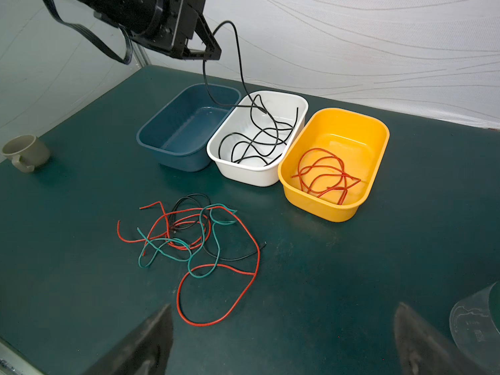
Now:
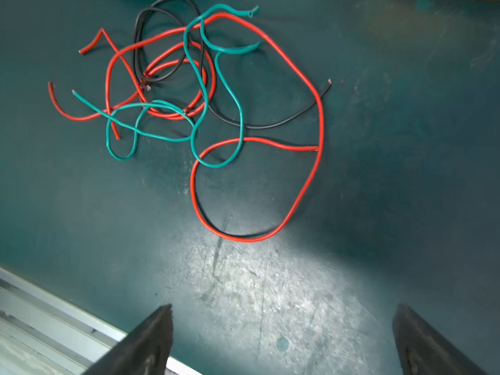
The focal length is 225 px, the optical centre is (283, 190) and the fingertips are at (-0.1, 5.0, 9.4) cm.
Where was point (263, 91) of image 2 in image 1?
[233, 243]
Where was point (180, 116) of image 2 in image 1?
[185, 248]
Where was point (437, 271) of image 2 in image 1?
[308, 352]
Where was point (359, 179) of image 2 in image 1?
[273, 293]
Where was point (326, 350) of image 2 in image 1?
out of view
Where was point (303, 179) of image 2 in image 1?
[243, 290]
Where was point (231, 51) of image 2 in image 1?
[221, 223]
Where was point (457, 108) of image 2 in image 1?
[320, 263]
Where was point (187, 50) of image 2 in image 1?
[200, 218]
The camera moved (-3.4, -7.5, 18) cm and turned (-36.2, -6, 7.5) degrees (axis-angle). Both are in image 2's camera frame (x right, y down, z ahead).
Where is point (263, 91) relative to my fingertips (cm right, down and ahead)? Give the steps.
In image 1: (233, 243)
Lens distortion: small
Corrected for the turn = (233, 243) rotated by (36.2, 6, -7.5) degrees = (254, 100)
Parallax in x = 254 - 263 = -9 px, too small to triangulate
Depth by eye ~ 19.9 cm
Right of the camera ~ -1.8 cm
Down from the camera ~ -8.2 cm
Offset = (right, down, depth) - fingertips = (-1.8, -8.2, 19.9) - (-0.1, 5.0, 9.4) = (-1.7, -13.2, 10.5) cm
Between the fingers? no
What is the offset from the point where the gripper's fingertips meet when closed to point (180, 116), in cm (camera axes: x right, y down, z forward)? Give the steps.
In image 1: (185, 248)
Lens distortion: small, but non-square pixels can throw off triangulation
Depth by eye ~ 21.4 cm
Right of the camera ~ -9.9 cm
Down from the camera ~ -6.6 cm
Offset = (right, down, depth) - fingertips = (-9.9, -6.6, 21.4) - (-0.1, 5.0, 9.4) = (-9.8, -11.6, 12.0) cm
Between the fingers? no
